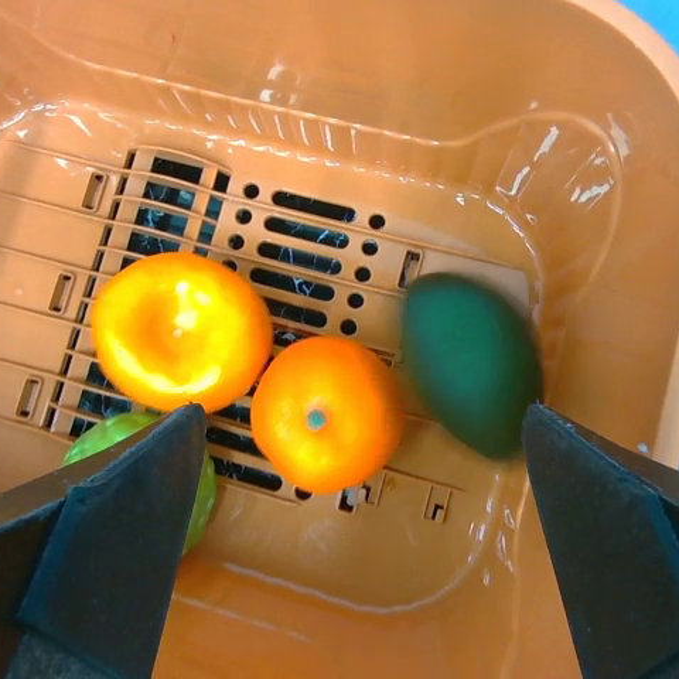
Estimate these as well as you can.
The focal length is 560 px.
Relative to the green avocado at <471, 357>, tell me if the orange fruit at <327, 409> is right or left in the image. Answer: Left
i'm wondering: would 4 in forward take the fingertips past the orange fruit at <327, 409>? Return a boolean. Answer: True
